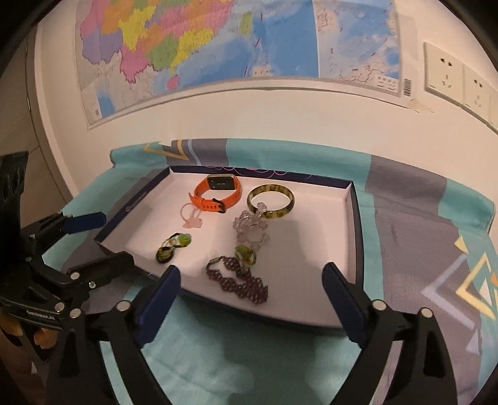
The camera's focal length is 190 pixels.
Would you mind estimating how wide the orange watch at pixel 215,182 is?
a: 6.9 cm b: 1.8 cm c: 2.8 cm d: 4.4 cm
a
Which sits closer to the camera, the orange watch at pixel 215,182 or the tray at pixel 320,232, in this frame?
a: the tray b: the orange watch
a
